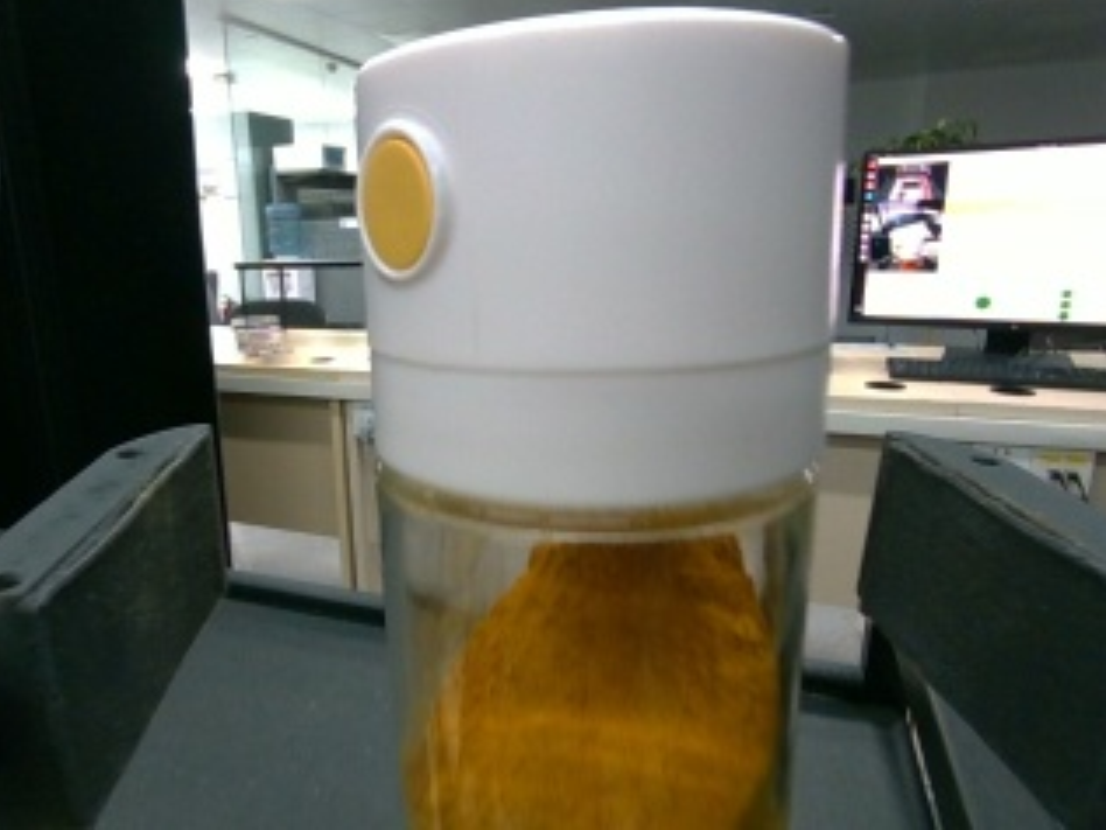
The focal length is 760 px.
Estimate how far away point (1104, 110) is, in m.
4.30
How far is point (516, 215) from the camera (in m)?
0.07
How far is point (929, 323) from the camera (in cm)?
153.0
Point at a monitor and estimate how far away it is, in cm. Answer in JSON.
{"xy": [1023, 236], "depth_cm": 141.5}
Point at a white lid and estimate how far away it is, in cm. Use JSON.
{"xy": [600, 190], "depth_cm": 7.6}
